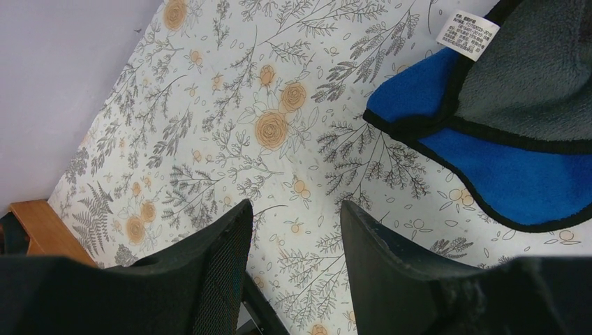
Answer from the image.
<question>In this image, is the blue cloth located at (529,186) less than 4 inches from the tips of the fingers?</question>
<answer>No</answer>
